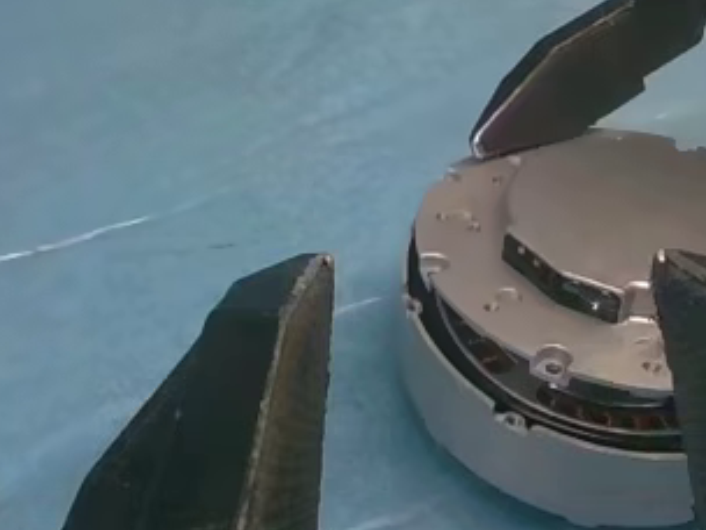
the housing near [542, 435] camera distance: 0.171 meters
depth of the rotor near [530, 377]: 0.172 meters
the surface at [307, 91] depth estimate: 0.300 meters
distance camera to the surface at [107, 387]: 0.214 meters
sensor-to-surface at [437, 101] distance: 0.297 meters
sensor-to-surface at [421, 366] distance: 0.191 meters
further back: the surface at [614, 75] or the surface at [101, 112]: the surface at [101, 112]
